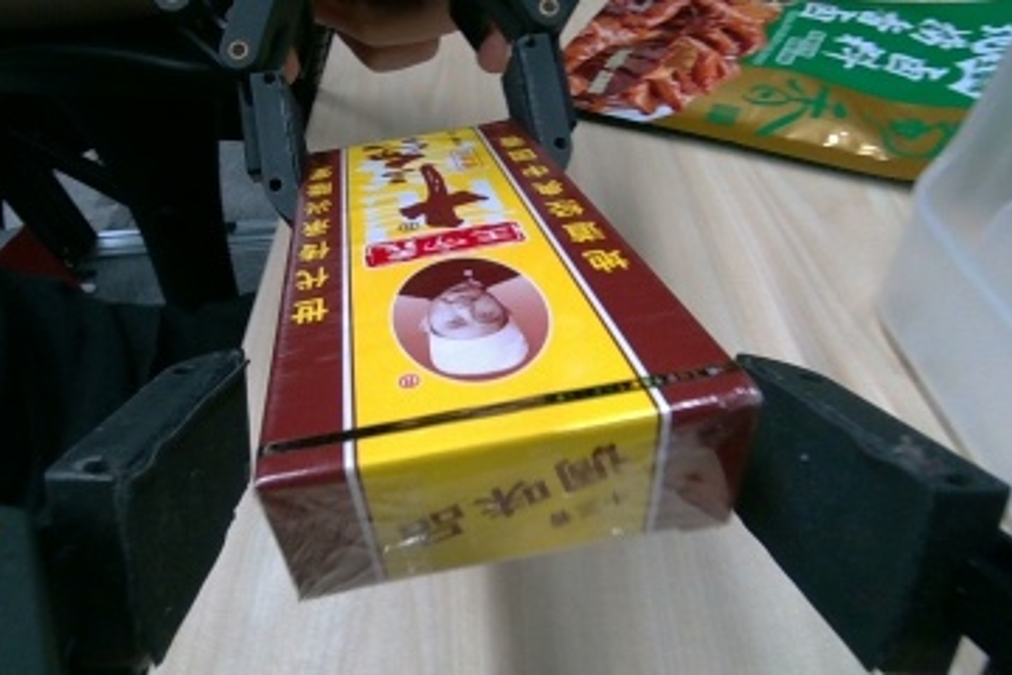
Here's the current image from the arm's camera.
Imagine wiping the image blank with a sideways stroke beginning at the left border. Does the snack bag seen at <836, 82> vanish ahead of the centre point?
Options: no | yes
=> no
Turning the image 90 degrees clockwise, in which half would the snack bag seen at <836, 82> land, top or bottom?
Options: top | bottom
=> bottom
